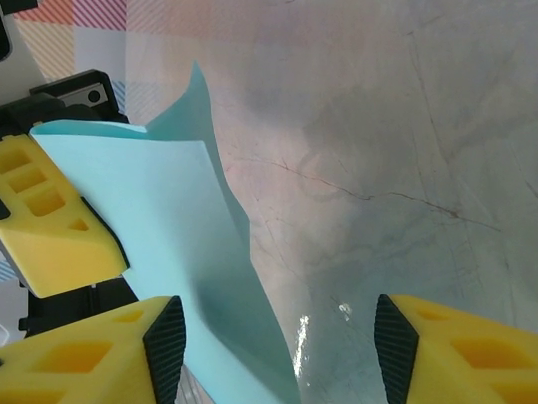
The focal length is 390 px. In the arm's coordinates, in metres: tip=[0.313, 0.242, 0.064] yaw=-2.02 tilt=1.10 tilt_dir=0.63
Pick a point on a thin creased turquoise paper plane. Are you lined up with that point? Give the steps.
Thin creased turquoise paper plane: pixel (152, 178)
Spot straight below the gripper: (436, 277)
Error right in the picture ≈ -0.014 m
Error up in the picture ≈ 0.033 m
Picture right, in the arm's axes = (cos(yaw), sin(yaw)) = (cos(-2.02), sin(-2.02)) = (-0.434, -0.901)
Picture up, in the arm's axes = (-sin(yaw), cos(yaw)) = (0.901, -0.434)
Move = error right · picture right + error up · picture up = -0.014 · (-0.434, -0.901) + 0.033 · (0.901, -0.434) = (0.036, -0.002) m
Goal = tip + move = (0.313, 0.242) + (0.036, -0.002) = (0.349, 0.240) m
Length of the move = √(0.036² + (-0.002)²) = 0.036 m
Lined up (within 0.02 m)? 0.036 ≥ 0.02, so no
